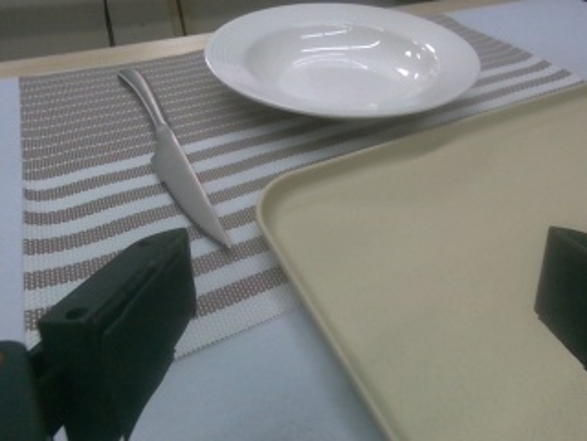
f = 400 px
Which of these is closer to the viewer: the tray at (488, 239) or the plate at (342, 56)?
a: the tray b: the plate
a
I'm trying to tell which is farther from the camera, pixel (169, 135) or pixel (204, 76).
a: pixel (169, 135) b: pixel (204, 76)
b
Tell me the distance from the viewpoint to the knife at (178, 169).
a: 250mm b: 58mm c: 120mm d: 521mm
a
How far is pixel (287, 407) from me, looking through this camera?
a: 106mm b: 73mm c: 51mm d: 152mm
d
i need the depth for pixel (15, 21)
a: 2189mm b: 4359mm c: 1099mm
c
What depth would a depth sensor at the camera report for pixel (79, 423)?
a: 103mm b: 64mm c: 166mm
b
